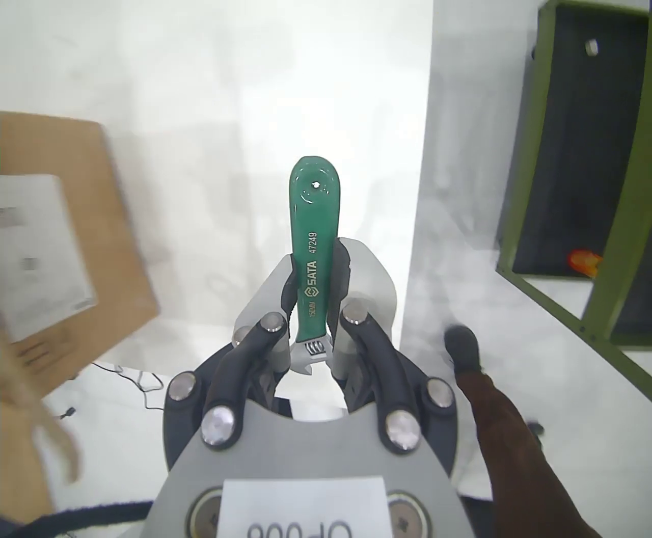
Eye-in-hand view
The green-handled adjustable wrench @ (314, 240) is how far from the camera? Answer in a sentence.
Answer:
The depth at the green-handled adjustable wrench @ (314, 240) is 0.110 m.
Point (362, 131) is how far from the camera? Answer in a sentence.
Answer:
The depth at point (362, 131) is 0.202 m.
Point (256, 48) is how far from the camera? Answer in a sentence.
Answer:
The depth at point (256, 48) is 0.196 m.
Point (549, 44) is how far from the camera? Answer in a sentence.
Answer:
The depth at point (549, 44) is 0.466 m.
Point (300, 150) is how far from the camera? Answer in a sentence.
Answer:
The depth at point (300, 150) is 0.218 m.
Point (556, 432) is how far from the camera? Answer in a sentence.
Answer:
The depth at point (556, 432) is 0.942 m.
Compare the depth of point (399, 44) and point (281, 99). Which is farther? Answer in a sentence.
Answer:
Out of point (399, 44) and point (281, 99), the one further from the camera is point (281, 99).
